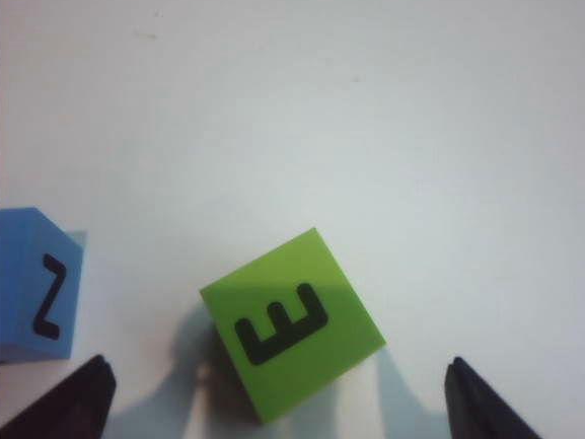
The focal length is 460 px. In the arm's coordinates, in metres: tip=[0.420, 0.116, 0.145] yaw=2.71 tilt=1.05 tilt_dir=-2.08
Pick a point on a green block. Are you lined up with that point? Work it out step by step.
Green block: pixel (293, 322)
Spot straight below the gripper: (271, 399)
Error right in the image ≈ 0.006 m
Error up in the image ≈ 0.025 m
Image right, in the arm's axes = (cos(yaw), sin(yaw)) = (cos(2.71), sin(2.71)) = (-0.908, 0.418)
Image up, in the arm's axes = (-sin(yaw), cos(yaw)) = (-0.418, -0.908)
Move = error right * image right + error up * image up = 0.006 * (-0.908, 0.418) + 0.025 * (-0.418, -0.908) = (-0.016, -0.020) m
Target = tip + move = (0.420, 0.116) + (-0.016, -0.020) = (0.404, 0.096) m
Length of the move = sqrt((-0.016)^2 + (-0.020)^2) = 0.026 m
Lined up (within 0.02 m)? 0.026 >= 0.02, so no
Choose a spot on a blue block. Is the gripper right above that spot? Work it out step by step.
Blue block: pixel (37, 264)
Spot straight below the gripper: (271, 399)
Error right in the image ≈ -0.091 m
Error up in the image ≈ 0.045 m
Image right, in the arm's axes = (cos(yaw), sin(yaw)) = (cos(2.71), sin(2.71)) = (-0.908, 0.418)
Image up, in the arm's axes = (-sin(yaw), cos(yaw)) = (-0.418, -0.908)
Move = error right * image right + error up * image up = -0.091 * (-0.908, 0.418) + 0.045 * (-0.418, -0.908) = (0.064, -0.079) m
Target = tip + move = (0.420, 0.116) + (0.064, -0.079) = (0.484, 0.037) m
Length of the move = sqrt(0.064^2 + (-0.079)^2) = 0.102 m
Lined up (within 0.02 m)? 0.102 >= 0.02, so no
